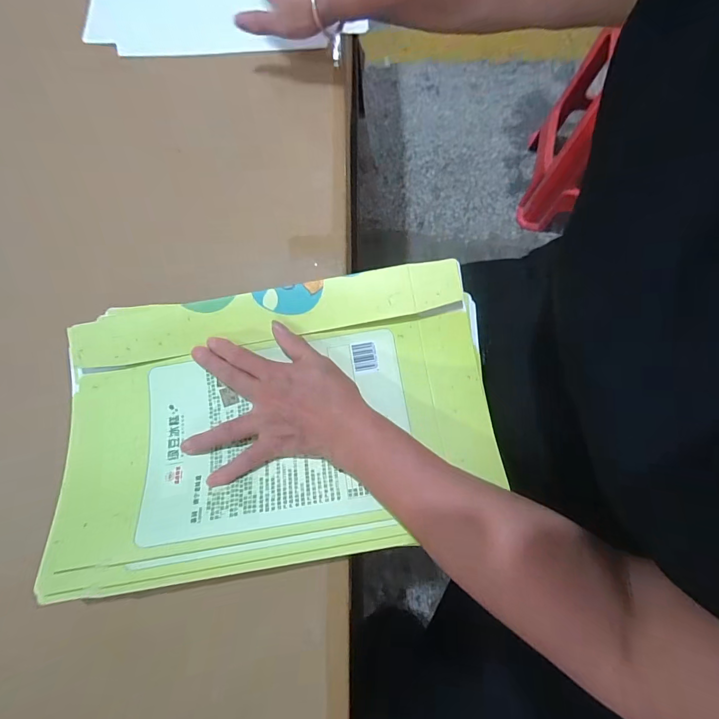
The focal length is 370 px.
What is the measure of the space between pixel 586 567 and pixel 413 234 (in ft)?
3.499

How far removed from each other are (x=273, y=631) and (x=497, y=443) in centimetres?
30.9

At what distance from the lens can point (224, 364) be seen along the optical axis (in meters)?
0.345

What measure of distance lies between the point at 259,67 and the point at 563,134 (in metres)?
1.158

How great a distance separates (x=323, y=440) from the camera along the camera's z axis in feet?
0.994

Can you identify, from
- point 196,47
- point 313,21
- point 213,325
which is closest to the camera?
point 213,325

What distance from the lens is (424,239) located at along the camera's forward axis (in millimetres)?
1144

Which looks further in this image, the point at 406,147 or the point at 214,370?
the point at 406,147

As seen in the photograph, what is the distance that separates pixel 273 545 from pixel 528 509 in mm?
198

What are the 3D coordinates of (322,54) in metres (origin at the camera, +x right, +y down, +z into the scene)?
(-0.047, -0.388, 0.472)

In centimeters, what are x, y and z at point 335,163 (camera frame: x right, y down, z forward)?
(-2.8, -22.7, 43.1)

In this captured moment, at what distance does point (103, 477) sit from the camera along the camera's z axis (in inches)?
13.09

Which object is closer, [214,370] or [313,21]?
[214,370]

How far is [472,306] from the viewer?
374 millimetres

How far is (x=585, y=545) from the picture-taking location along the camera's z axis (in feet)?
0.738

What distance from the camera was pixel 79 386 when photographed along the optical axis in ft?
1.192

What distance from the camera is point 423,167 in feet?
4.013

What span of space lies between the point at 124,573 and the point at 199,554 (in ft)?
0.189

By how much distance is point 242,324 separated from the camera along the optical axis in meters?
0.361

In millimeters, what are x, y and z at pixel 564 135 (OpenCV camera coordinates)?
(673, -736, 1218)

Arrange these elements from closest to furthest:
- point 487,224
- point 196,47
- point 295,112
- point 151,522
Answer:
point 151,522
point 295,112
point 196,47
point 487,224

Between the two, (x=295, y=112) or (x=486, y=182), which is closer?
(x=295, y=112)

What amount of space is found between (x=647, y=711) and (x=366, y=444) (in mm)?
200
